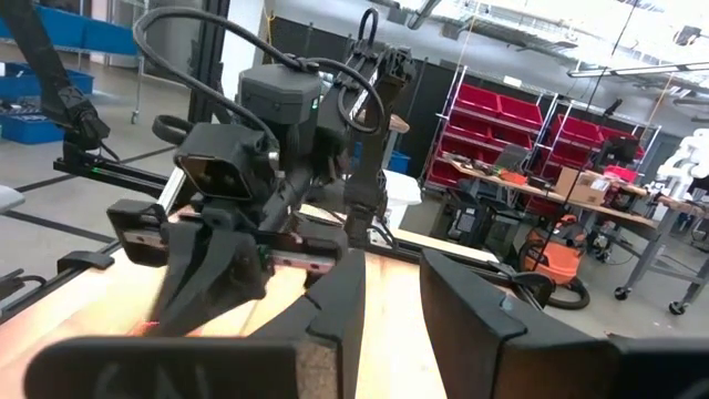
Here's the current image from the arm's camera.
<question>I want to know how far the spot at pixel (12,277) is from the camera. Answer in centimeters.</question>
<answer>35.9 cm</answer>
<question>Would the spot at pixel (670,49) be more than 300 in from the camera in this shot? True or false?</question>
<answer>false</answer>
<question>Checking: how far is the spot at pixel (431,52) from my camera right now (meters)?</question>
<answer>4.372 m</answer>
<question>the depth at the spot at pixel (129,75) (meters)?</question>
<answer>4.630 m</answer>
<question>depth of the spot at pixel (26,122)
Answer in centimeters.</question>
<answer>254.5 cm</answer>
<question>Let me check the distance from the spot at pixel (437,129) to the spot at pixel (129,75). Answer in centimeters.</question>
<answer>402.6 cm</answer>
